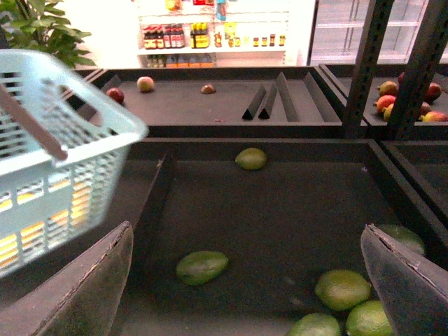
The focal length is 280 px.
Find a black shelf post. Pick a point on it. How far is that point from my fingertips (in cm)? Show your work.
Where the fingertips would meet: pixel (246, 233), depth ≈ 10.0 cm
Black shelf post: pixel (364, 63), depth ≈ 74.4 cm
Forward = object depth - fingertip depth = 74.4 - 10.0 = 64.4 cm
Right of the fingertips ≈ 36.9 cm
Down from the fingertips ≈ -31.4 cm
Straight-line distance = √(forward² + right² + down²) = √(64.4² + 36.9² + (-31.4)²) = 80.6 cm
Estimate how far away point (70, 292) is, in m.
0.066
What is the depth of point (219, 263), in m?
0.523
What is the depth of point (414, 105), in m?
0.774
